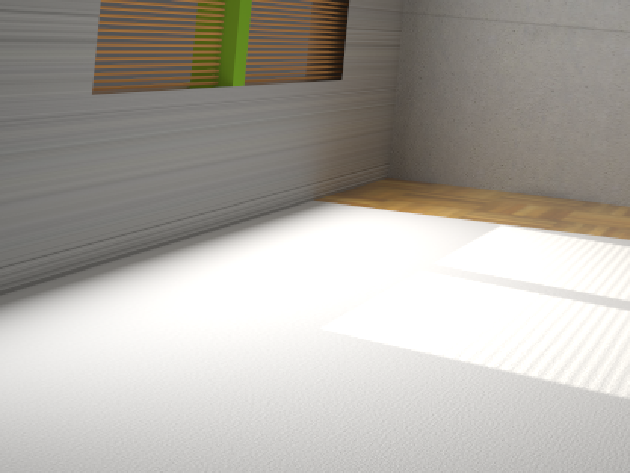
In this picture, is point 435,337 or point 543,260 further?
point 543,260

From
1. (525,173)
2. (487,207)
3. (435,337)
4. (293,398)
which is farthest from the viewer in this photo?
(525,173)

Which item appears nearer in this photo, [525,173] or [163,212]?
[163,212]

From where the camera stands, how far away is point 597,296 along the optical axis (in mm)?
5427

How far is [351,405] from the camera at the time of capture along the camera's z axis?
12.3 ft

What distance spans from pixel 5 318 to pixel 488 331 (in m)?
1.58

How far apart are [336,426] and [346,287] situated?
5.70ft

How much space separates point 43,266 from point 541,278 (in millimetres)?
2050

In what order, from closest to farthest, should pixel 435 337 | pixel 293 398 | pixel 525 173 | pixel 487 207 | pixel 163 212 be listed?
1. pixel 293 398
2. pixel 435 337
3. pixel 163 212
4. pixel 487 207
5. pixel 525 173

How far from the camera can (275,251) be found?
234 inches

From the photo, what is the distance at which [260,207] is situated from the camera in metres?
6.85

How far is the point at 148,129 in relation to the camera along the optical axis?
5.59 metres

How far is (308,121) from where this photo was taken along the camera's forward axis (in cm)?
731

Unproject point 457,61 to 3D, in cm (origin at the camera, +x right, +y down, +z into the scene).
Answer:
(91, -112, 857)

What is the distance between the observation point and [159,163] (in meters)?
5.73

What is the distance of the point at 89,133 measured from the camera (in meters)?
5.16

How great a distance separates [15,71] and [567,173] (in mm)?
4586

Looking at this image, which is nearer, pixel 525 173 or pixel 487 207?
pixel 487 207

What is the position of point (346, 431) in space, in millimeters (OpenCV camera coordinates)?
(87, 484, 3536)

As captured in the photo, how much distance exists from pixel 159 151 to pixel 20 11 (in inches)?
48.9

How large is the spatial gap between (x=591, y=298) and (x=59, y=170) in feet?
6.94

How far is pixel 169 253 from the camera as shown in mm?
5742

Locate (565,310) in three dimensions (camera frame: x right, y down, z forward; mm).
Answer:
(952, 285, 5132)
